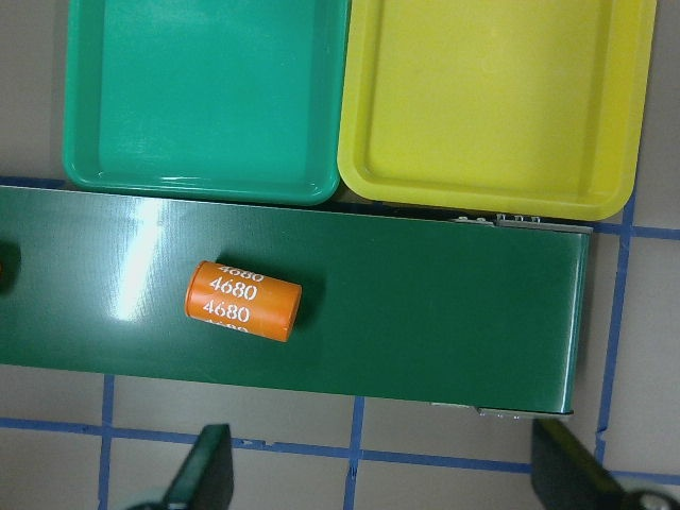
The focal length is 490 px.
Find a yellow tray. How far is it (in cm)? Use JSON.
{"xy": [487, 105], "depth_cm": 46.2}
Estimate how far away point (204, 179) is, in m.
0.47
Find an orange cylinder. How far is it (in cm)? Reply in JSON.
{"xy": [227, 296], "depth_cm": 38.0}
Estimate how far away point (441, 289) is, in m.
0.41
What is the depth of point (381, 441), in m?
0.49
